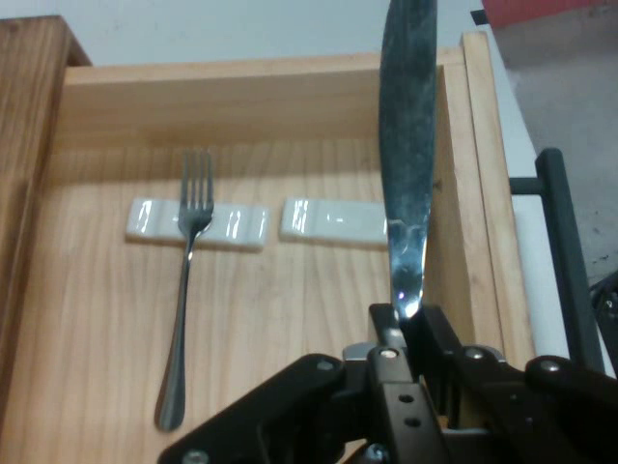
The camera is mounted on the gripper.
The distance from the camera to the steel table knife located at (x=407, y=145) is 17.5 cm.
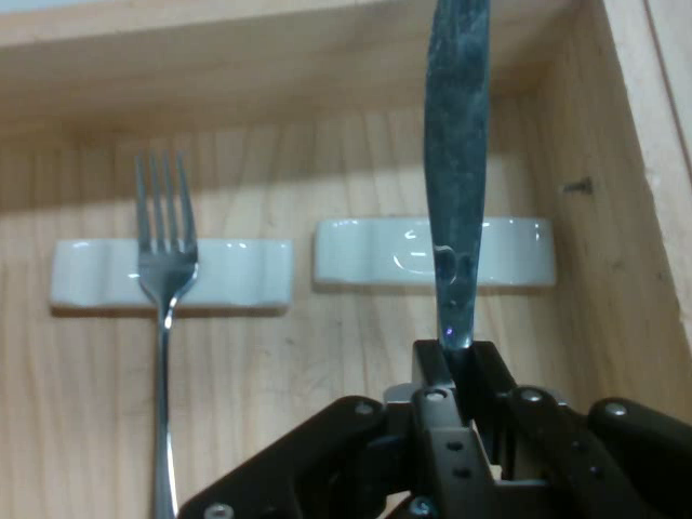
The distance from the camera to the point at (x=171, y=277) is 31.3 cm.
